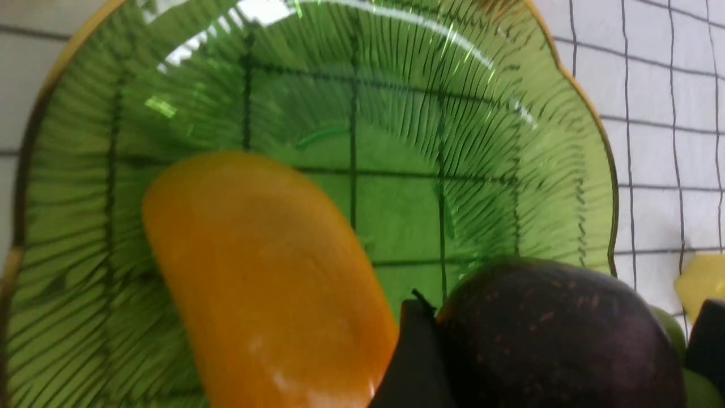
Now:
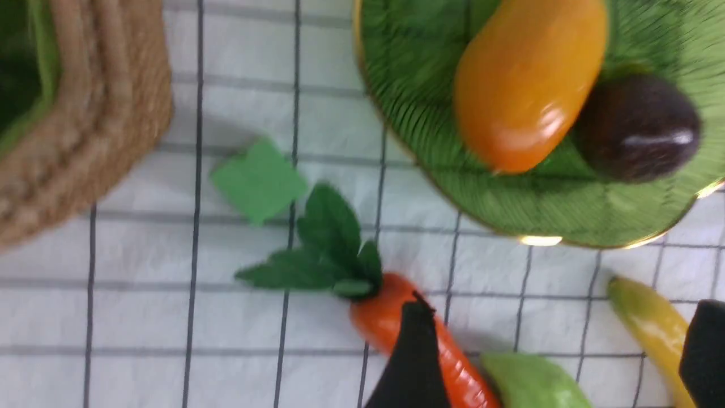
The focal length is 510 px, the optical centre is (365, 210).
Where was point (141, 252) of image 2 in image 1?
out of view
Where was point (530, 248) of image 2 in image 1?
out of view
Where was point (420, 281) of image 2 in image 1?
out of view
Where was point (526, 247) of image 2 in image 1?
out of view
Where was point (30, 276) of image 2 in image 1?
out of view
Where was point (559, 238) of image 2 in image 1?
out of view
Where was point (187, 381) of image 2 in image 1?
out of view
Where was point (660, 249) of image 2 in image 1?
out of view
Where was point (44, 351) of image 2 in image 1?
out of view
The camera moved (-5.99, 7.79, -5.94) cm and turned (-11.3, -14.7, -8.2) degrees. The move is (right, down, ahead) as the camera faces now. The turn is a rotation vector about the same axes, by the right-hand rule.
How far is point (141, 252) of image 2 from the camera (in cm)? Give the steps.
Match in image 1: out of view, so can't triangulate
Depth ~ 25.1 cm
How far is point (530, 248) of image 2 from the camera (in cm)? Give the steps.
Match in image 1: out of view, so can't triangulate
Depth ~ 30.2 cm
